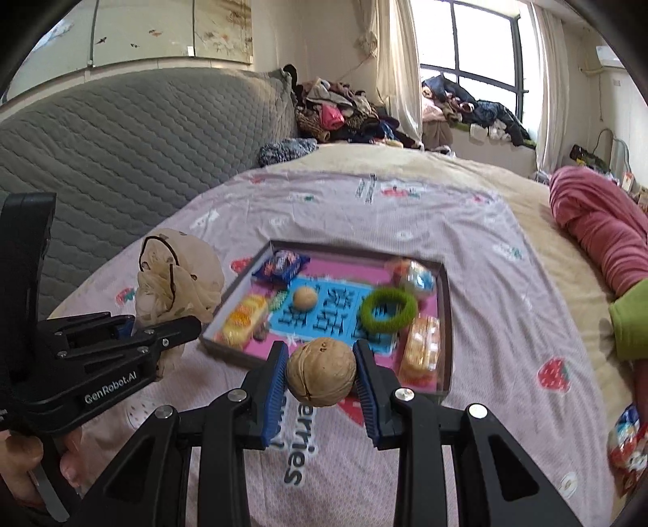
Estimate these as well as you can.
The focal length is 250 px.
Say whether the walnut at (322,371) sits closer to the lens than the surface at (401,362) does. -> yes
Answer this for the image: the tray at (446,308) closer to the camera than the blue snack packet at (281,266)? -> yes
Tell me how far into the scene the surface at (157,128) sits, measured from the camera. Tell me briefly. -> Close to 57.9 centimetres.
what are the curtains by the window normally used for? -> they're used to block light and give privacy.
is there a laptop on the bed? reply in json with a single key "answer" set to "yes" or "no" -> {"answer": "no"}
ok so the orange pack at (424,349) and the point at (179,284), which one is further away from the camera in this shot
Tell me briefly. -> The orange pack is further.
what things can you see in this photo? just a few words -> bed, tray, wrapped snacks, walnut, green ring, clothes, curtains, window
